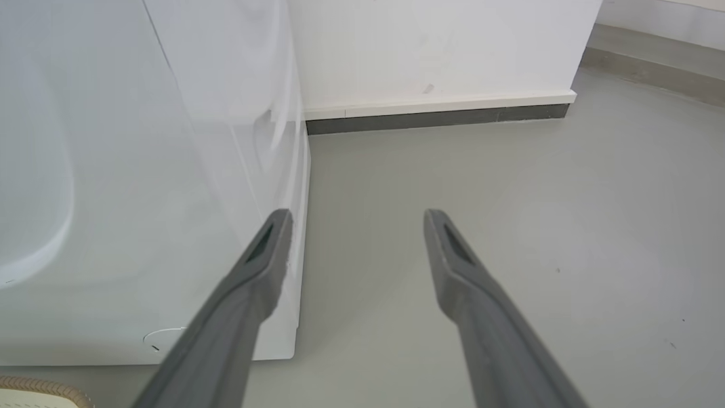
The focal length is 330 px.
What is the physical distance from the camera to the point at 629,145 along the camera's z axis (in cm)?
81.6

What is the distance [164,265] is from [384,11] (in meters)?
0.653

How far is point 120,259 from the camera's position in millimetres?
274

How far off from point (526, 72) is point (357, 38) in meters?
0.409

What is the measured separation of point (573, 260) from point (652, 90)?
2.552 ft

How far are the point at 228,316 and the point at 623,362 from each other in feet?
1.942

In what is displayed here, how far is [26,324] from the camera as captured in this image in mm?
347

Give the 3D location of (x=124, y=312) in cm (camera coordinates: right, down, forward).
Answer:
(-24.9, 11.4, 33.7)

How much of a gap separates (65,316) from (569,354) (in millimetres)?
634

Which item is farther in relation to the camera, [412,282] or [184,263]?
[412,282]

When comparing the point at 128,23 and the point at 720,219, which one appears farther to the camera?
the point at 720,219

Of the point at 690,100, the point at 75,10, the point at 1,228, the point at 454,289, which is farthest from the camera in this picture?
the point at 690,100

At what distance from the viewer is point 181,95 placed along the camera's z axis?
0.180 m

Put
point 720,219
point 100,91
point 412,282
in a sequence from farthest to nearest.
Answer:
point 720,219
point 412,282
point 100,91

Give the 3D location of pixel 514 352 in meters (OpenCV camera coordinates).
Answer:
(0.031, 0.030, 0.068)

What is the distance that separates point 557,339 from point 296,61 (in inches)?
28.99

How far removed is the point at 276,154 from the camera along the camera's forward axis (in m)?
0.425

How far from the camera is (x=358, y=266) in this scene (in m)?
0.597

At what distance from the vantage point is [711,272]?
0.564 metres

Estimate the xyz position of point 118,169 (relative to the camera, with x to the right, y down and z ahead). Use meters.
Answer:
(-0.158, -0.022, 0.209)

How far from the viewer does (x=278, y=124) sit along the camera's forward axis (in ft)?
1.513

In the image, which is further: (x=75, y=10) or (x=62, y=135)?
(x=62, y=135)

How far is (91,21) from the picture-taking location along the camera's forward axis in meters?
0.148
